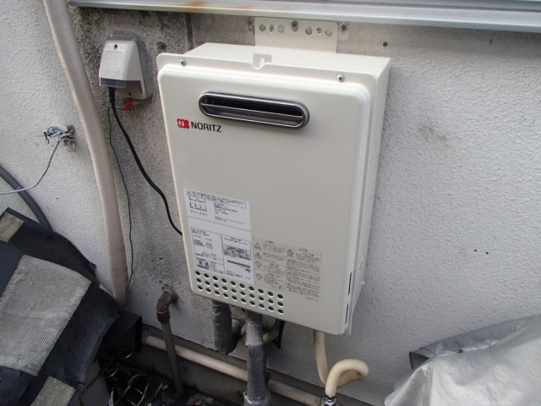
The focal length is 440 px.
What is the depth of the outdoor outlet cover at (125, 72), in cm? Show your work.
Edges: (125, 39), (125, 98)
True size ≈ 12.0 cm
Apparent size = 98 − 39 = 59 px
Depth = focal length × true size / apparent size = 440 × 12.0 / 59 = 89.5 cm
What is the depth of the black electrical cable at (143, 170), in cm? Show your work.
Edges: (108, 89), (176, 232)
True size ≈ 35.9 cm
Apparent size = √((176 − 108)² + (232 − 89)²) = 158 px
Depth = focal length × true size / apparent size = 440 × 35.9 / 158 = 100.0 cm
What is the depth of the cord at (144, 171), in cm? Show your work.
Edges: (108, 87), (177, 232)
True size ≈ 36.3 cm
Apparent size = √((177 − 108)² + (232 − 87)²) = 161 px
Depth = focal length × true size / apparent size = 440 × 36.3 / 161 = 99.2 cm
